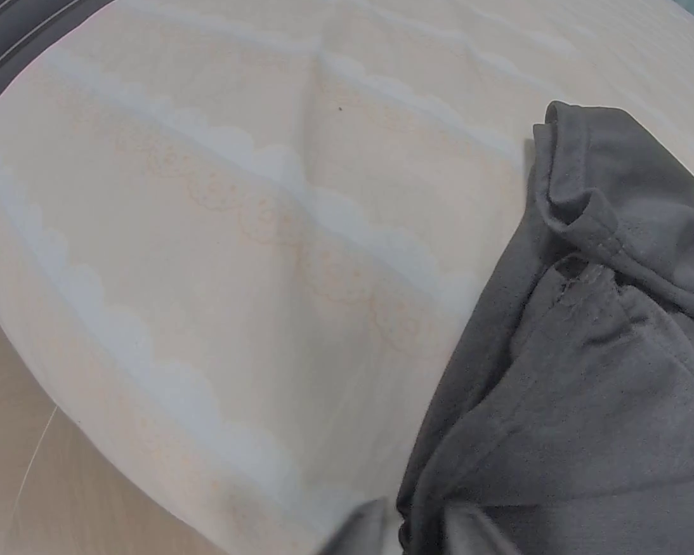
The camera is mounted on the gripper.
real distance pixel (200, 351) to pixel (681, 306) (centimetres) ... 17.2
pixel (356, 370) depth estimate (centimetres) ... 9.4
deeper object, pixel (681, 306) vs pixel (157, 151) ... pixel (157, 151)
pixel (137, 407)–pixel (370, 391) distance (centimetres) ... 7.2
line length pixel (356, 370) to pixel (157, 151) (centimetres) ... 12.5
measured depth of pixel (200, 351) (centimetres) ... 9.6
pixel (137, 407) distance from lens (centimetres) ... 8.9
